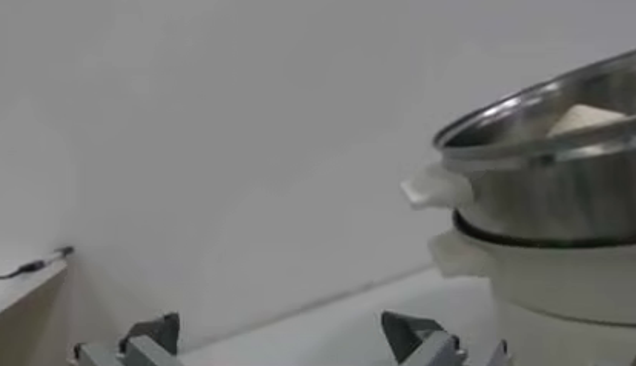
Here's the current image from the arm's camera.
depth at the steamer at pixel (619, 146):
29.8 cm
range to point (496, 180):
35.7 cm
point (102, 308) depth (from camera):
76.5 cm
point (214, 252) camera range:
75.8 cm
measured depth of point (343, 154):
74.3 cm
depth at point (178, 143):
73.2 cm
depth order point (387, 60) vs point (555, 283) - farther:
point (387, 60)
d(point (343, 154), point (387, 60)):
14.2 cm
